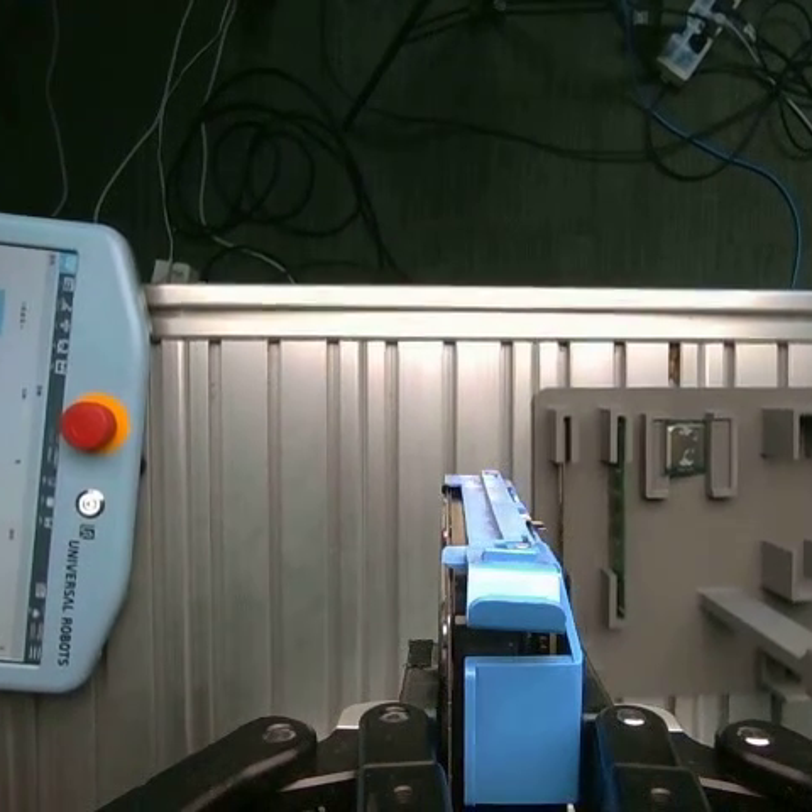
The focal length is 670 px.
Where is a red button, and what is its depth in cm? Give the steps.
Pixel: (88, 423)
Edge pixels: (89, 401), (89, 452)
Span in the image = 452 − 401 = 51 px
True span ≈ 3.0 cm
Distance = focal length × true span ÷ span in the image = 670 × 3.0 ÷ 51 = 39.4 cm
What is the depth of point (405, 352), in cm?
45.3
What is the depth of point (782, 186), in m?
1.27
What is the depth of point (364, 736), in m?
0.10
